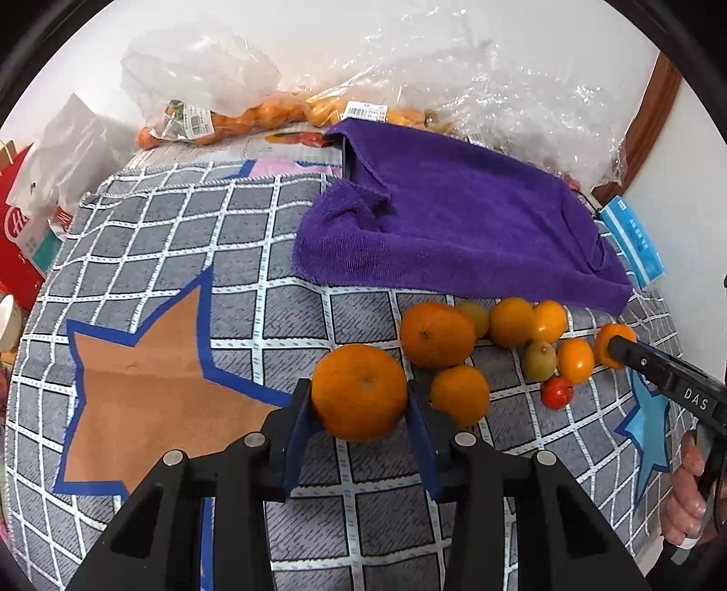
Determine the physical width of the big orange. Reply in plain English.
Answer:
Measured across, the big orange comes to 3.6 cm.
Determine the distance from the big orange at [359, 386] to the grey checked cloth at [150, 254]. Reply in plain English.
Answer:
The vector from the big orange to the grey checked cloth has a length of 18.5 cm.
Tell me the distance from the viewpoint to the big orange. Reply in plain English.
Answer:
Relative to the camera, the big orange sits at a depth of 9.8 cm.
